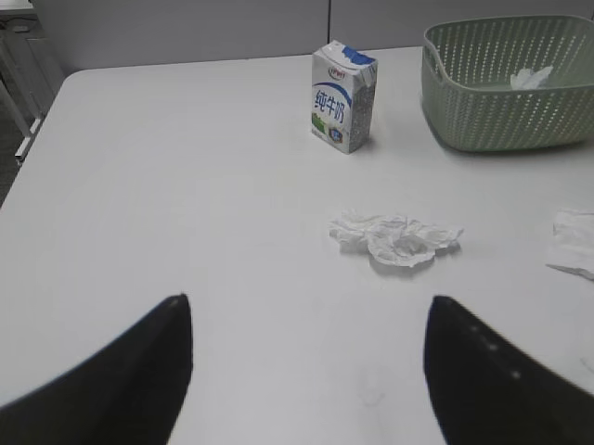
What lateral offset do the fingertips have to make up to be aligned with the paper at pixel (401, 241)?
Answer: Right: 9.1 cm.
Side of the basket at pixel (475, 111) with respect to the end effector: left or right?
Answer: Right.
Looking down the gripper's axis, how far ahead of the tips is the paper at pixel (401, 241)?
Answer: Approximately 28.8 cm.
